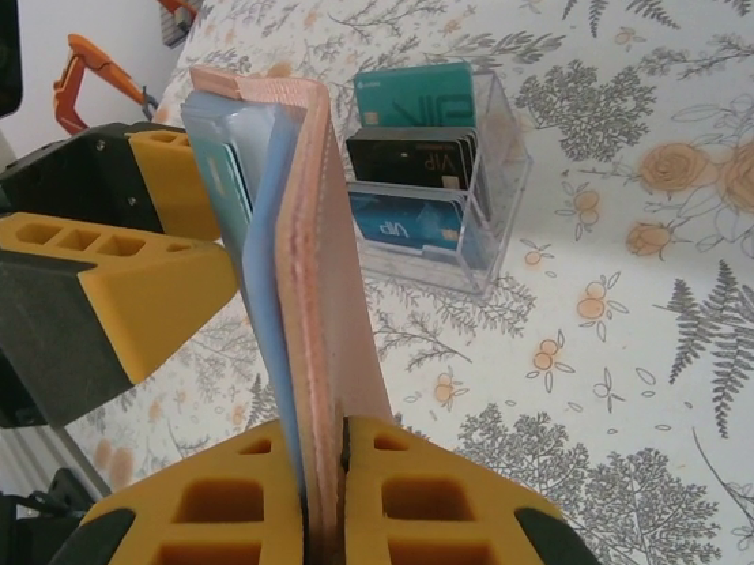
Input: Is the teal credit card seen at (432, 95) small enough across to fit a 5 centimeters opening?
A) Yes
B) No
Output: A
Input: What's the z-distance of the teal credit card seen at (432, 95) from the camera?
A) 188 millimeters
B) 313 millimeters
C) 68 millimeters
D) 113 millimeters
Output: B
